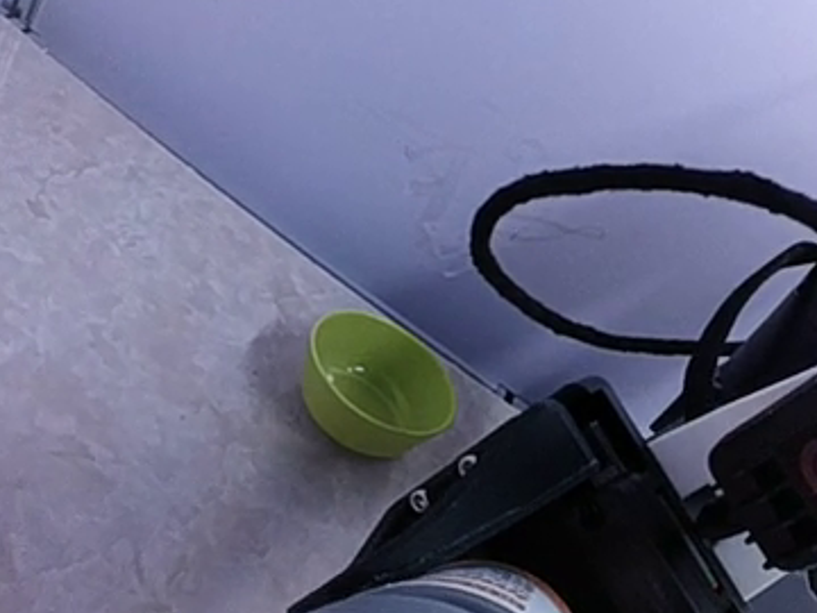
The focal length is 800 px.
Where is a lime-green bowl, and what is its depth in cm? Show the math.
Position in the image: (405, 400)
Edges: (312, 341), (435, 434)
Apparent size = √((435 − 312)² + (434 − 341)²) = 154 px
Actual size ≈ 10.5 cm
Depth = focal length × actual size ÷ apparent size = 800 × 10.5 ÷ 154 = 54.5 cm
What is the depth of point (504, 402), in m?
0.696
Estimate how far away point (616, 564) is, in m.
0.186
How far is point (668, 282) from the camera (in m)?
0.722
